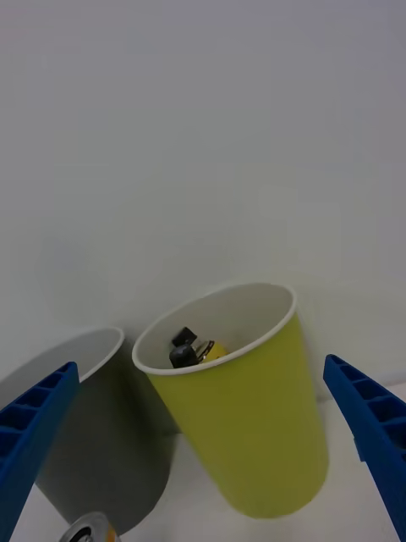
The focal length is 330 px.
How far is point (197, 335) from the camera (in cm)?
49.6
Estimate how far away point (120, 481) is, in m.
0.42
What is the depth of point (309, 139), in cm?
41.1
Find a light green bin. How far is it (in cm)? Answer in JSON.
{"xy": [241, 406], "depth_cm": 32.5}
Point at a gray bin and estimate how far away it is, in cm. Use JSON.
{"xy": [80, 440], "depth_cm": 38.4}
